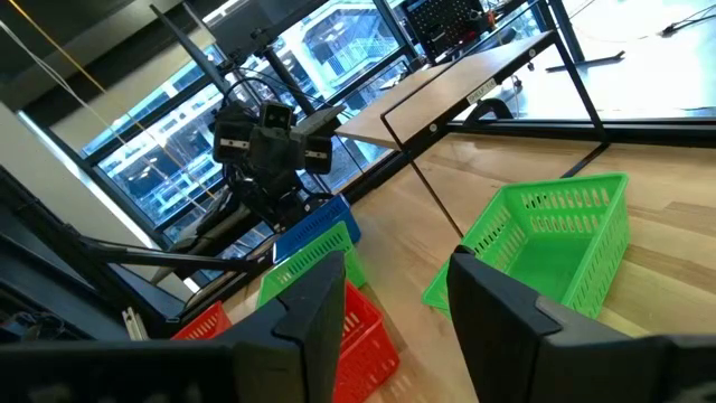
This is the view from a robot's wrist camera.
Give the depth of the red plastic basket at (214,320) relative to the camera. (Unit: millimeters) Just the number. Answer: 583
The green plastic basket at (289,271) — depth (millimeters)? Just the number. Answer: 557
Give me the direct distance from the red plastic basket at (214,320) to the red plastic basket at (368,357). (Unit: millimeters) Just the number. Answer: 375
